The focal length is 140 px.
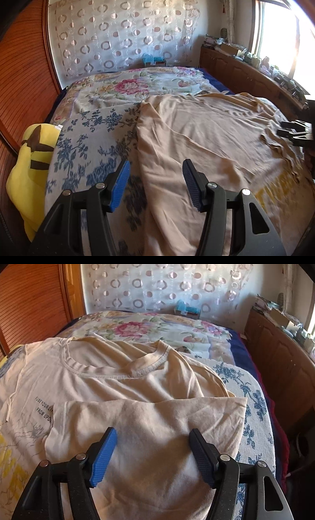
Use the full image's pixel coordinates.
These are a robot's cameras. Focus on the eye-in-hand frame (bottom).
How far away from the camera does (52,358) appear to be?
19.9cm

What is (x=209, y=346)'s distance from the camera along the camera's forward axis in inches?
31.08

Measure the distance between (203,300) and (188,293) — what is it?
0.720 ft

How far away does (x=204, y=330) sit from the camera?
3.082 feet

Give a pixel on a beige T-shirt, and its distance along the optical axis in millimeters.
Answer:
[112, 381], 161 millimeters

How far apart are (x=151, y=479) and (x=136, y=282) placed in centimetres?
200.9

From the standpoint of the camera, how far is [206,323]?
1.043m

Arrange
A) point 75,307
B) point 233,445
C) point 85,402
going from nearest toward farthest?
point 233,445, point 85,402, point 75,307

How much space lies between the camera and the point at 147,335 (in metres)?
0.829

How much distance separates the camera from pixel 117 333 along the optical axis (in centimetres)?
85.4

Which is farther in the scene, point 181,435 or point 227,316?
point 227,316

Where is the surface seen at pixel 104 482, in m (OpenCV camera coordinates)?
(-0.045, 0.076, 0.089)

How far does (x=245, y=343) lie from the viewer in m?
1.546

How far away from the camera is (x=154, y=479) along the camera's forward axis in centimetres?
9.3

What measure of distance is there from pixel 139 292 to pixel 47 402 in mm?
1919

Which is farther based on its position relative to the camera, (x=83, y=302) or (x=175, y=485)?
(x=83, y=302)

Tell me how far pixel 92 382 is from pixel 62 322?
1215 millimetres

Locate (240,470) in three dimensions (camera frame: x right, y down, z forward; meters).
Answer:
(0.054, 0.050, 0.064)
